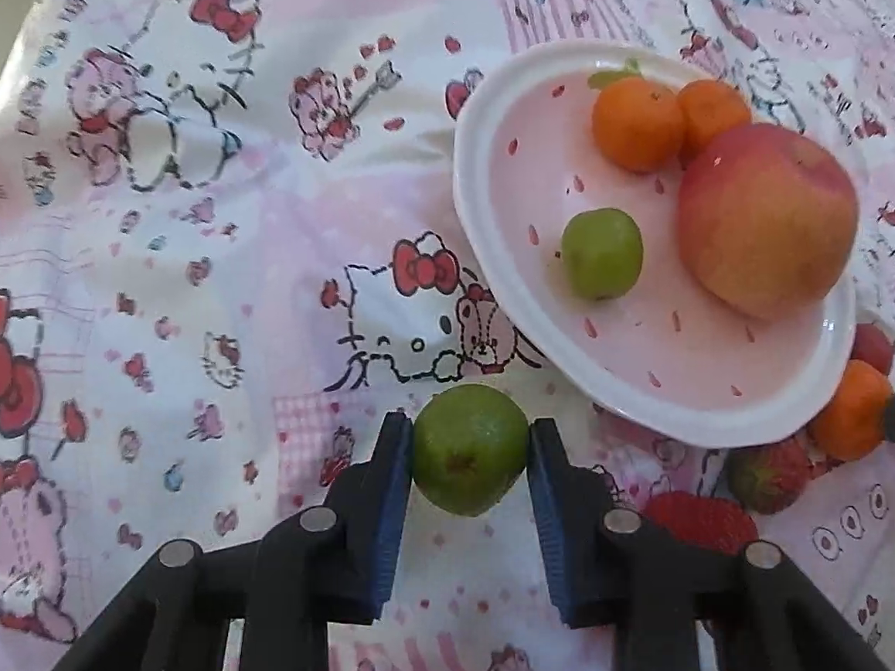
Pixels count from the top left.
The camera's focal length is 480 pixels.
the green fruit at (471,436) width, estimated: 0.03 metres
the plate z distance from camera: 0.17 metres
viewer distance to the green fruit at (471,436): 0.11 metres
